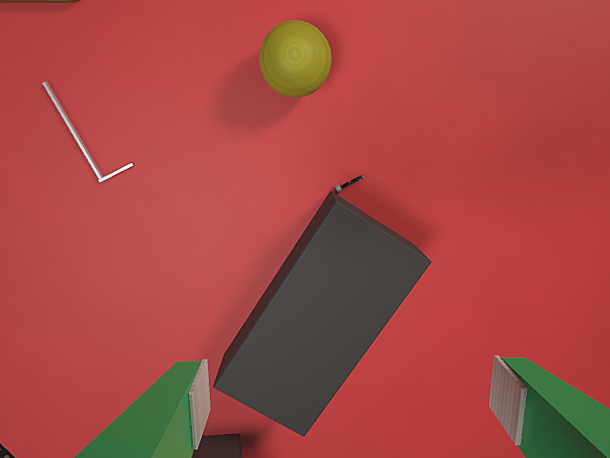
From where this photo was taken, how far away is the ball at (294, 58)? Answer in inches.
Roughly 8.6 in from the viewpoint.
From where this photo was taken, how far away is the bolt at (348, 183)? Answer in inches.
Roughly 10.6 in from the viewpoint.
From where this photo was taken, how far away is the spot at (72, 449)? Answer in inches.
Roughly 12.3 in from the viewpoint.
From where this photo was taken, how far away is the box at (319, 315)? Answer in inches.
Roughly 9.8 in from the viewpoint.
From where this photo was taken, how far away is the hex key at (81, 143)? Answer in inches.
Roughly 10.3 in from the viewpoint.
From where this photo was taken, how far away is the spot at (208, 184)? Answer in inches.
Roughly 10.7 in from the viewpoint.
